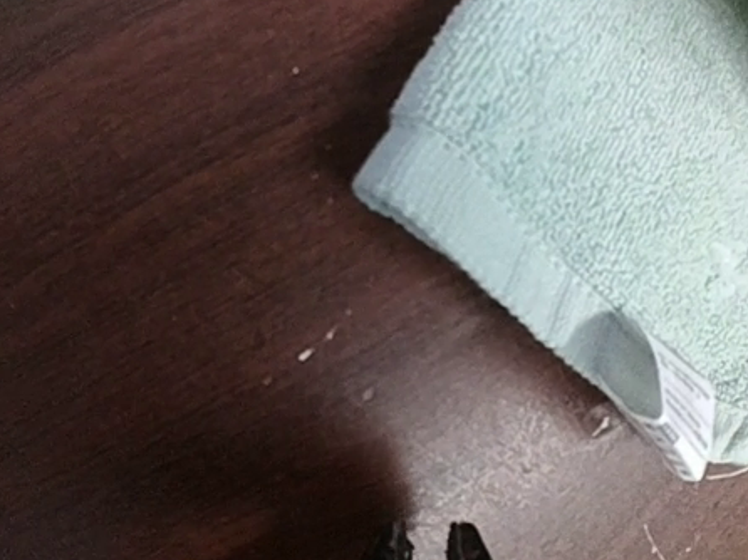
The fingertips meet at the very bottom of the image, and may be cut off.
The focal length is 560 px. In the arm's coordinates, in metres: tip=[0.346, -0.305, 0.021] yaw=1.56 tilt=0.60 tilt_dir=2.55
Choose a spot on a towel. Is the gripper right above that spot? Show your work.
Towel: pixel (698, 42)
Where the gripper would land: (404, 524)
Error right in the picture ≈ 0.073 m
Error up in the picture ≈ 0.109 m
Picture right, in the arm's axes = (cos(yaw), sin(yaw)) = (cos(1.56), sin(1.56)) = (0.011, 1.000)
Picture up, in the arm's axes = (-sin(yaw), cos(yaw)) = (-1.000, 0.011)
Move = error right · picture right + error up · picture up = 0.073 · (0.011, 1.000) + 0.109 · (-1.000, 0.011) = (-0.108, 0.074) m
Goal = tip + move = (0.346, -0.305) + (-0.108, 0.074) = (0.238, -0.231) m
Length of the move = √((-0.108)² + 0.074²) = 0.131 m
Lined up (within 0.02 m)? 0.131 ≥ 0.02, so no
